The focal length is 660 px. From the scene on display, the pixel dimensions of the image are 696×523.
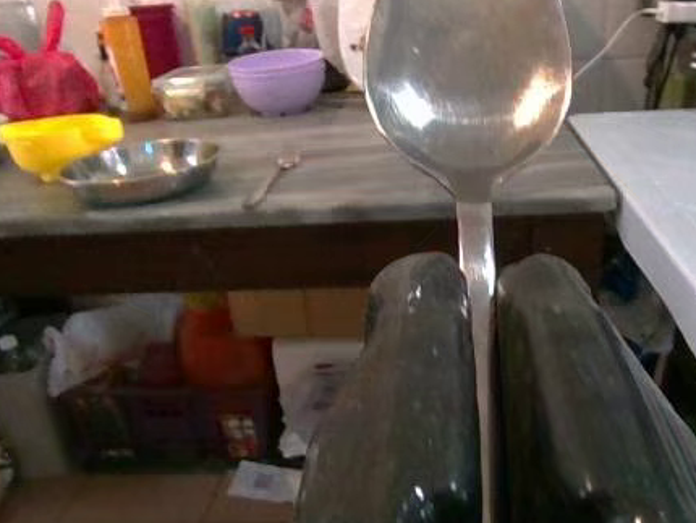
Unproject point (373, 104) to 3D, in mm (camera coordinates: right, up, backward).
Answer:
(5, 30, -124)

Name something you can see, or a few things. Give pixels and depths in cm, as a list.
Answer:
- spoon (468, 46): 12.0 cm

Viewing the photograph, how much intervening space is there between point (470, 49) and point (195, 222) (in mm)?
517

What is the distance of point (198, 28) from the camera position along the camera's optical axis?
1.197m

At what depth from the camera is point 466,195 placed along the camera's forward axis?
118mm

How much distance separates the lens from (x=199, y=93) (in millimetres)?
983

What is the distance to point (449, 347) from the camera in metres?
0.070

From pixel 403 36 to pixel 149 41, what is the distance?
116.0cm

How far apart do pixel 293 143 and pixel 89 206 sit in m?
0.260

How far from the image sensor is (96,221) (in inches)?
24.62

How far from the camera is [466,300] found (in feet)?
0.277

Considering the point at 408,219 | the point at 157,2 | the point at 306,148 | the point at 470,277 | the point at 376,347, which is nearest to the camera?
the point at 376,347

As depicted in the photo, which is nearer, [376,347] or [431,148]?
[376,347]

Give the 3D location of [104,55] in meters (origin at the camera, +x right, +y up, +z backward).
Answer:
(-0.386, 0.329, -1.078)

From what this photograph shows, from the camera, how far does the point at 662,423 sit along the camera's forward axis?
6.0cm

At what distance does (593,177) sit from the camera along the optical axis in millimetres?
591

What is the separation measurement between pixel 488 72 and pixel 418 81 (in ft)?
0.043

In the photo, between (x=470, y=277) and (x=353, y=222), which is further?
(x=353, y=222)
